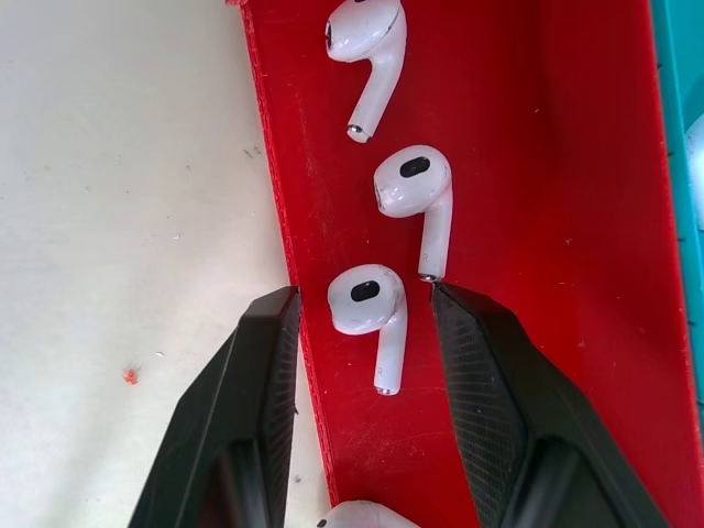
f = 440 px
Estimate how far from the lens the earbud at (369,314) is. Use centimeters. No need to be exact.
approximately 10 centimeters
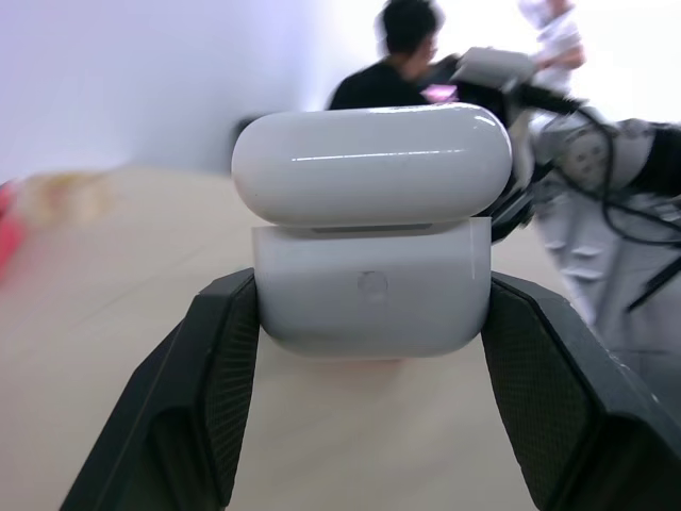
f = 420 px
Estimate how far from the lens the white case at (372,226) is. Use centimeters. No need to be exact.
approximately 9 centimeters
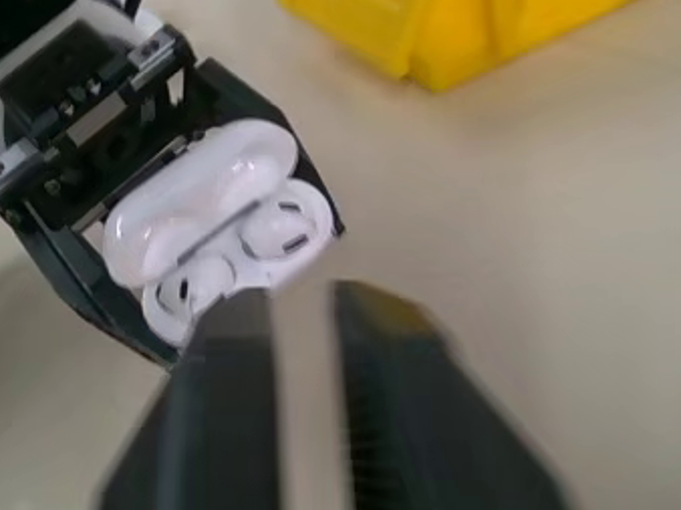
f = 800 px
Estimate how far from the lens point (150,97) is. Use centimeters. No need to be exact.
approximately 23 centimeters
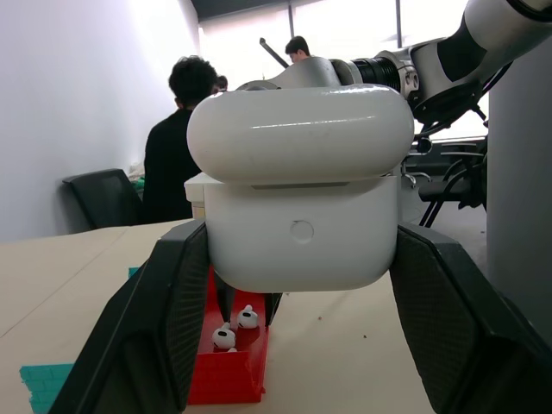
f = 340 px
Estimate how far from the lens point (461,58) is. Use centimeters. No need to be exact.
approximately 29 centimeters
